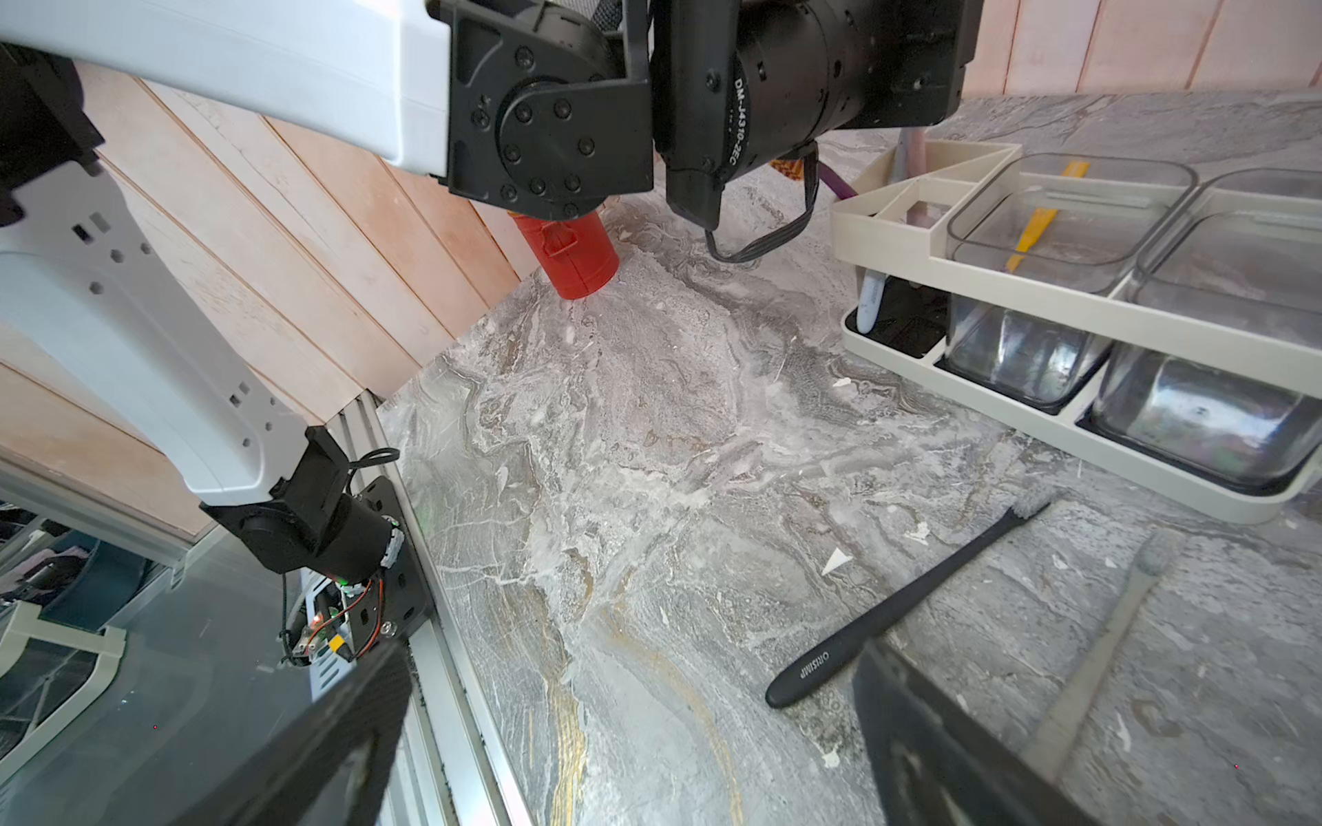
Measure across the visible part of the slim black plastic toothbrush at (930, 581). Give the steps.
Actual span ≈ 17.2 cm
Endpoints: (767, 704), (1032, 505)
Span in pixels = √((1032 − 767)² + (704 − 505)²) = 331 px
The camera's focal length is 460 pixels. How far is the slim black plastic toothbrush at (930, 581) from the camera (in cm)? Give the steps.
Depth = focal length × actual span ÷ span in pixels = 460 × 17.2 ÷ 331 = 23.9 cm
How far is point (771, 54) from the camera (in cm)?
16.1
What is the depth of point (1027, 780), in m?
0.060
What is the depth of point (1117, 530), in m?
0.235
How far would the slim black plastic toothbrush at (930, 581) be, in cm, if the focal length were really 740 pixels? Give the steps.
Depth = focal length × actual span ÷ span in pixels = 740 × 17.2 ÷ 331 = 38.5 cm
